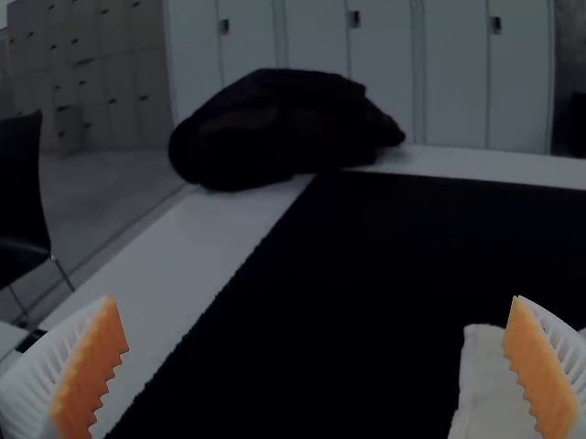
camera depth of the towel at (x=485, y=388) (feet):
1.2
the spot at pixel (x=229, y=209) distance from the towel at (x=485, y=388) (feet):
1.7
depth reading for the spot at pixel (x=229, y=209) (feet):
2.6
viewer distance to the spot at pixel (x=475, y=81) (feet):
10.5
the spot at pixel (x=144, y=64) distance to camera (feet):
12.4
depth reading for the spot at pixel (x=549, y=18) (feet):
9.3
